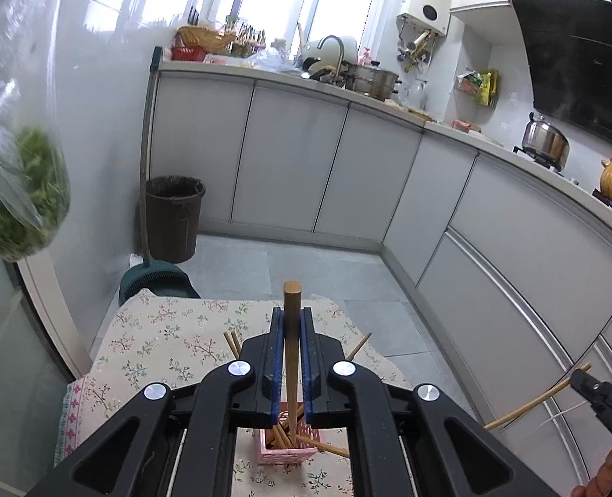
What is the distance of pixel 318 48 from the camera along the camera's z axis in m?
1.105

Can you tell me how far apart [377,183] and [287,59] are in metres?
0.965

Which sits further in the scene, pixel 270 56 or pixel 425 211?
pixel 425 211

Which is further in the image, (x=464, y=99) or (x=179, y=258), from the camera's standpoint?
(x=464, y=99)

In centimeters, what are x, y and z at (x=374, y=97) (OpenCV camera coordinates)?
(35.6, -76.7, 119.3)

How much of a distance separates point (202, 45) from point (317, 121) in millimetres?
623

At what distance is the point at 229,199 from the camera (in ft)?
3.836

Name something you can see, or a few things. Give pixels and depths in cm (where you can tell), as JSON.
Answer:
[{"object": "pink basket", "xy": [290, 448]}, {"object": "flowered tablecloth", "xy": [162, 349], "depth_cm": 40.4}]

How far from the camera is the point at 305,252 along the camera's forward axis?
1342mm

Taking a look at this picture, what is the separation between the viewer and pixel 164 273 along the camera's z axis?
822mm

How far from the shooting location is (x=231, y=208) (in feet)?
3.932

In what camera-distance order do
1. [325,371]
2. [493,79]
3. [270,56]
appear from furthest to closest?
[493,79]
[270,56]
[325,371]

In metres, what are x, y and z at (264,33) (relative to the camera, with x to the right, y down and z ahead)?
(-0.239, -1.331, 1.260)

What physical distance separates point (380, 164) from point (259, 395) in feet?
4.177

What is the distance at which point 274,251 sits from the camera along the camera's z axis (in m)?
1.281

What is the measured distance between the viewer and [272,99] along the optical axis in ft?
3.173

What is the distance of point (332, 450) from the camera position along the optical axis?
238 mm

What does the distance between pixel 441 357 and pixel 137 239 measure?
1344mm
